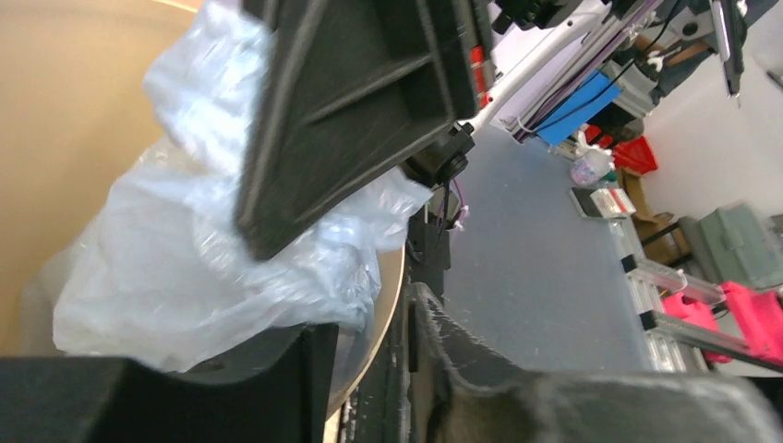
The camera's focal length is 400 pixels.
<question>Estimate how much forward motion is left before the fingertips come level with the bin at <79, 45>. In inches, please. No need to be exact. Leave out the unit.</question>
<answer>5</answer>
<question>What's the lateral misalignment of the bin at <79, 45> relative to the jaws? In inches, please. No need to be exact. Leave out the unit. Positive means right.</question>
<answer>-6</answer>
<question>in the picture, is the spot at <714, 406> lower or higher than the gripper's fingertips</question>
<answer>lower</answer>
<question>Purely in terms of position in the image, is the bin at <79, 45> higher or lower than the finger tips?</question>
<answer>higher</answer>
